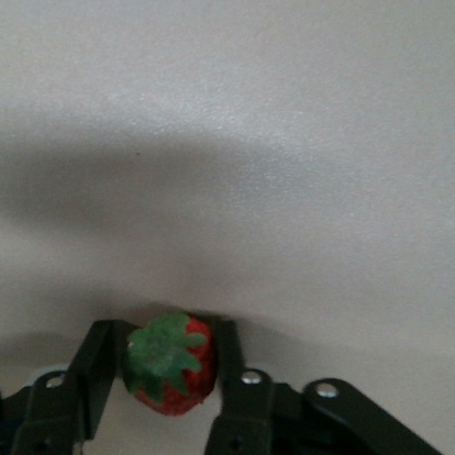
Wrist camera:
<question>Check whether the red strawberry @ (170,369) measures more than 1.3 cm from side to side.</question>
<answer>Yep</answer>
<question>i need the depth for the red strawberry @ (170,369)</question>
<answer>13.0 cm</answer>
